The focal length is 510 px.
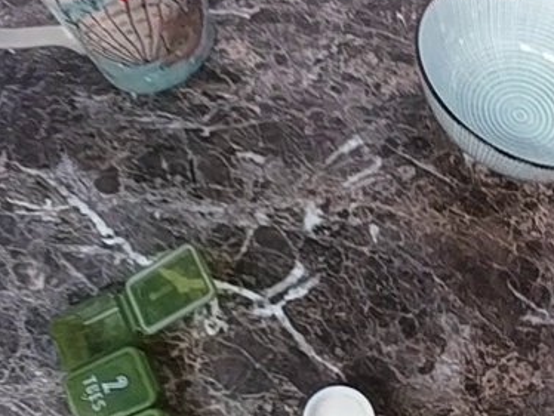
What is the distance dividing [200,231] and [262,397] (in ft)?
0.287

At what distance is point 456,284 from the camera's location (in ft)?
0.740

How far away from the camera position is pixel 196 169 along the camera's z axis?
0.876 ft

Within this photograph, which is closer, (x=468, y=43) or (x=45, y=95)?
(x=468, y=43)

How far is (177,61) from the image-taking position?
27.2cm

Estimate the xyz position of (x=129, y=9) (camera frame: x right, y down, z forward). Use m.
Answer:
(-0.069, -0.095, 0.223)

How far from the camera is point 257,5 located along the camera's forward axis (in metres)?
0.310

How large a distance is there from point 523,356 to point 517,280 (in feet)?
0.118

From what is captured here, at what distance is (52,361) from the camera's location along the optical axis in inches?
9.21

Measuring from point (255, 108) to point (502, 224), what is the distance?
0.473 feet

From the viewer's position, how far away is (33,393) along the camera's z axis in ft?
0.749

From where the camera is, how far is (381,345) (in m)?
0.219

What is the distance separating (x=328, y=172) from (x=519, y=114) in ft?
0.347

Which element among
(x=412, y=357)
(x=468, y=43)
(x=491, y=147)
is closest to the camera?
(x=491, y=147)

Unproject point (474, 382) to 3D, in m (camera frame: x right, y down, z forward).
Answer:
(0.089, 0.077, 0.207)

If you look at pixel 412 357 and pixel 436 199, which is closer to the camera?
pixel 412 357

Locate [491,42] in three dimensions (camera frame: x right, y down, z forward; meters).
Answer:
(0.113, -0.088, 0.244)

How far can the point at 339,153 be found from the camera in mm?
260

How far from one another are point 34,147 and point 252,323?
177 millimetres

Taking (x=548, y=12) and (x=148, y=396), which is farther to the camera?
(x=548, y=12)

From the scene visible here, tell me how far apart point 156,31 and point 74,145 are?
0.292 feet

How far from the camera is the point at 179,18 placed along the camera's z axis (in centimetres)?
25.0

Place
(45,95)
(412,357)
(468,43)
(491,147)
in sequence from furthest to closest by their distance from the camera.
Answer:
(45,95), (468,43), (412,357), (491,147)
